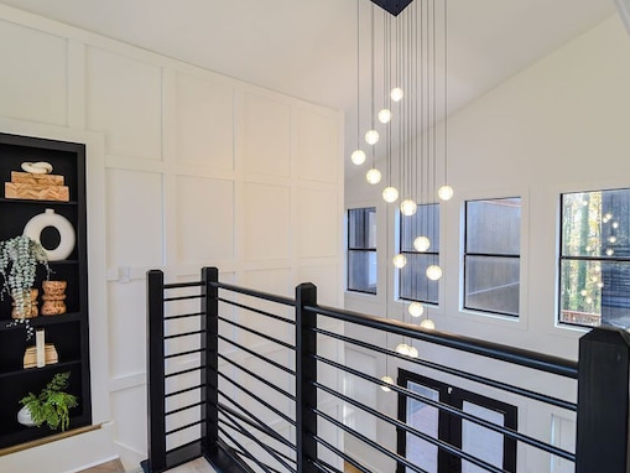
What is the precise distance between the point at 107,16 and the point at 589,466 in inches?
139

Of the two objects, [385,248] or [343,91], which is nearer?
[343,91]

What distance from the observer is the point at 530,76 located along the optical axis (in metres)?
4.49

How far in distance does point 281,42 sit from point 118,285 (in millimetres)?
2487

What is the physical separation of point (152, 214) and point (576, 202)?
4.41m

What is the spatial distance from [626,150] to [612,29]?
4.02ft

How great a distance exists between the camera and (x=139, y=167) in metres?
3.10

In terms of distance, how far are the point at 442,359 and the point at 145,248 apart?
4.12m

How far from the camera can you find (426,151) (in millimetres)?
5545

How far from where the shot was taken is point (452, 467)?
5.11m

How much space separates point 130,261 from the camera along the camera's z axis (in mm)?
3050

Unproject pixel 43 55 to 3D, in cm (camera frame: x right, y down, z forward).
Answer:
(-187, -125, 268)

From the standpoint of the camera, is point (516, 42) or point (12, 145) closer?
point (12, 145)

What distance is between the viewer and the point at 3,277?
8.28 feet

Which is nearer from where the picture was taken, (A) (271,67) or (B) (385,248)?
(A) (271,67)

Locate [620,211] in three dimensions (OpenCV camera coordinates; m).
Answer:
(3.21, -0.27, 3.98)

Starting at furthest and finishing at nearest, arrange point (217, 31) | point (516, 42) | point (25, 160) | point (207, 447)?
point (516, 42), point (217, 31), point (25, 160), point (207, 447)

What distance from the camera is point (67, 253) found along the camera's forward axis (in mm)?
2752

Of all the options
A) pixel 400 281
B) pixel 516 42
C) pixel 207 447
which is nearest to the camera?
pixel 207 447

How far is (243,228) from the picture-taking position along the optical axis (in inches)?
149

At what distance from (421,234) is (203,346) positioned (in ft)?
14.0

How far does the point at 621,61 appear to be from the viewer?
12.5 feet

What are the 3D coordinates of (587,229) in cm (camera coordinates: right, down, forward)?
(301, -7, 420)
